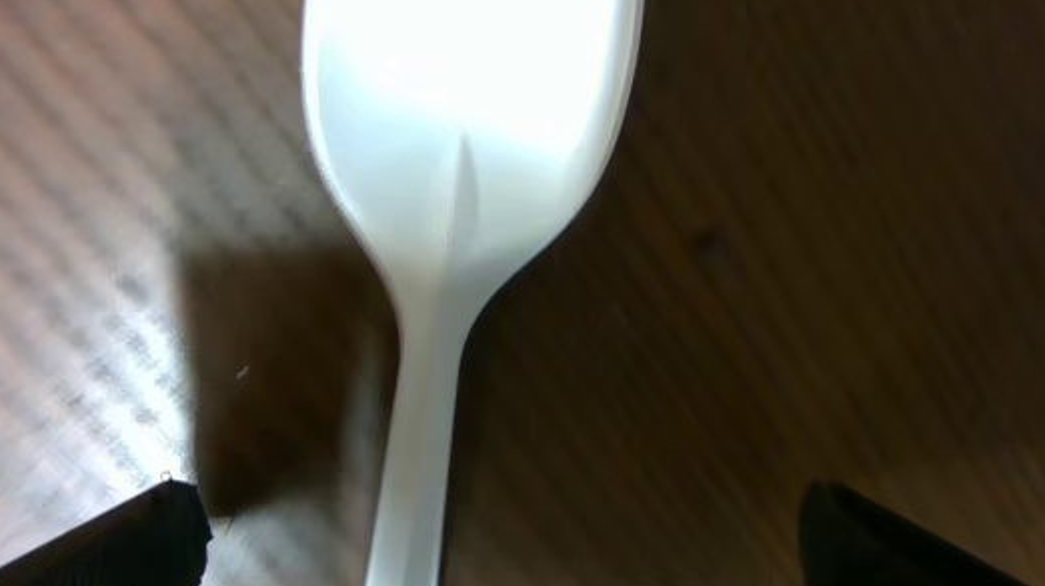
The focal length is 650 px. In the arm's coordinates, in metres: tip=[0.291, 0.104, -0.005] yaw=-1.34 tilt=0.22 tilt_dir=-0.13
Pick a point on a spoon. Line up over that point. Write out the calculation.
Spoon: at (475, 21)
Going straight down, the gripper lands at: (486, 496)
Gap right in the picture: about -0.002 m
Gap up in the picture: about 0.068 m
Picture right, in the arm's axes = (cos(yaw), sin(yaw)) = (cos(-1.34), sin(-1.34)) = (0.229, -0.973)
Picture up, in the arm's axes = (-sin(yaw), cos(yaw)) = (0.973, 0.229)
Move = gap right * picture right + gap up * picture up = -0.002 * (0.229, -0.973) + 0.068 * (0.973, 0.229) = (0.066, 0.018) m
Target = tip + move = (0.291, 0.104) + (0.066, 0.018) = (0.357, 0.122) m
Length of the move = sqrt(0.066^2 + 0.018^2) = 0.068 m
Lined up to begin with (within 0.02 m)? 0.068 >= 0.02, so no
